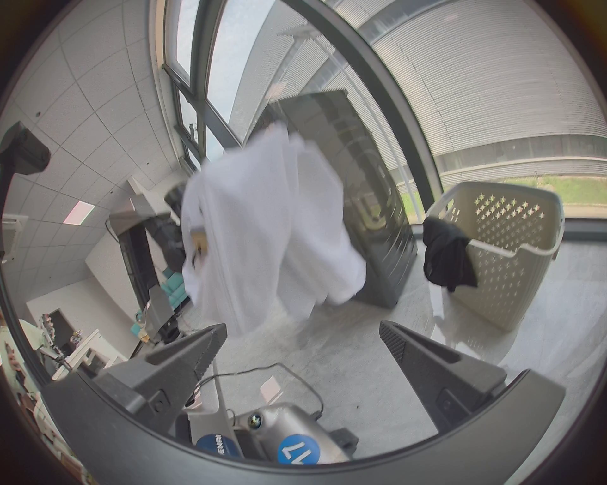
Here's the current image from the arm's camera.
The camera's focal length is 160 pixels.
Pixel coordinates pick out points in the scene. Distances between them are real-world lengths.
[INFO] line length pixel <378, 351> to pixel <352, 200>: 548 millimetres
[INFO] excess range of pixel <346, 368> relative to pixel <305, 136>: 147 millimetres
[INFO] depth to pixel <204, 347>: 68 millimetres
[INFO] pixel <438, 253> camera distance: 373 millimetres
[INFO] pixel <352, 200> observed depth: 467 millimetres
[INFO] viewer distance to pixel <378, 351>: 512 millimetres
[INFO] pixel <430, 299> camera range: 530 millimetres
